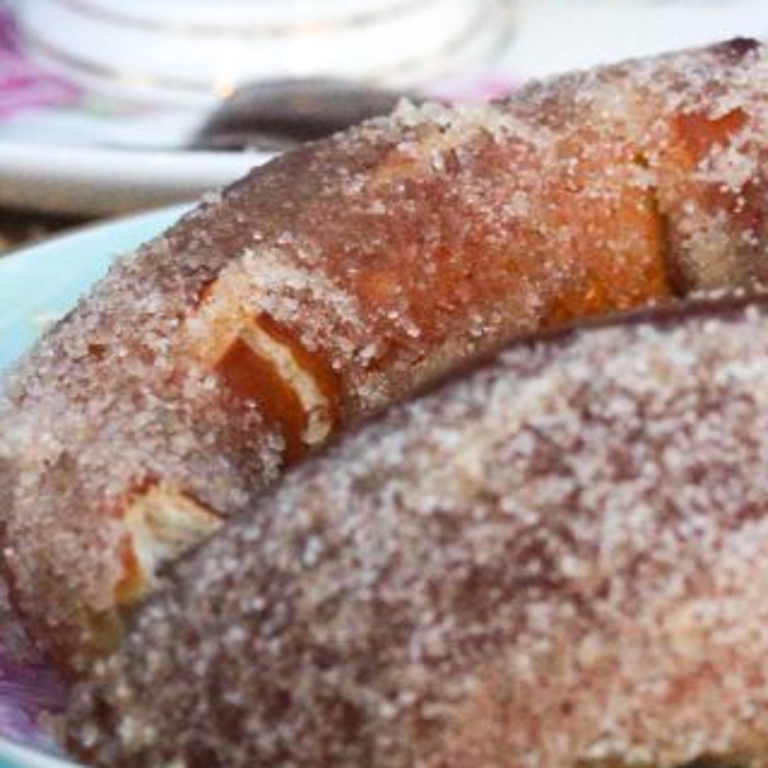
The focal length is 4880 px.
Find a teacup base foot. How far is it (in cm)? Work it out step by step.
Location: (263, 32)
Edges: (27, 37), (511, 27)
Apparent span = sqrt((511 - 27)**2 + (37 - 27)**2) = 484 px
Actual span ~ 5.7 cm
Distance from the camera = focal length * actual span / apparent span = 4880 * 5.7 / 484 = 57.5 cm
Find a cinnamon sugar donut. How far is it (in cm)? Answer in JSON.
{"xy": [376, 299], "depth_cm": 43.8}
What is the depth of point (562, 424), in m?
0.40
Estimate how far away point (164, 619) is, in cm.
39.6
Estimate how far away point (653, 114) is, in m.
0.45
